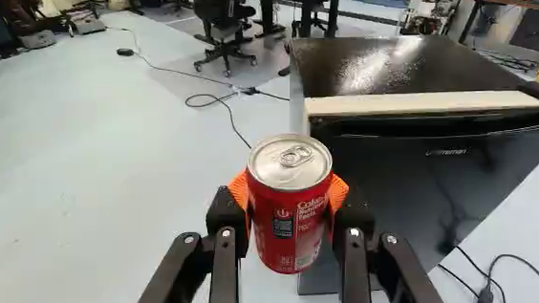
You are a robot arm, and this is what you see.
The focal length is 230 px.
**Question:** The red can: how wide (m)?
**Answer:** 0.050 metres or so.

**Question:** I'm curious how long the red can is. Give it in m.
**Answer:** Around 0.114 metres, longest side.

